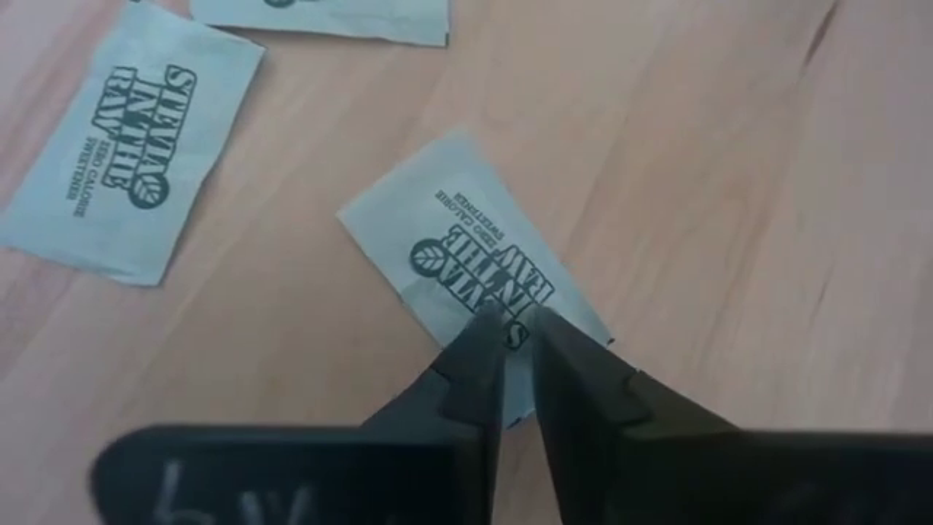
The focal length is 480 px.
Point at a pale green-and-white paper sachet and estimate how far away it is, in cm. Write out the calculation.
Pixel: (95, 216)
Edge pixels: (66, 113), (203, 178)
Span in the image = √((203 - 66)² + (178 - 113)²) = 152 px
Real span ≈ 3.3 cm
Distance from the camera = focal length · real span / span in the image = 480 · 3.3 / 152 = 10.4 cm
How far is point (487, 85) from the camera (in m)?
0.118
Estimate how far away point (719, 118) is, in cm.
12.3
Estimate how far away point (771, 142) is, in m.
0.123
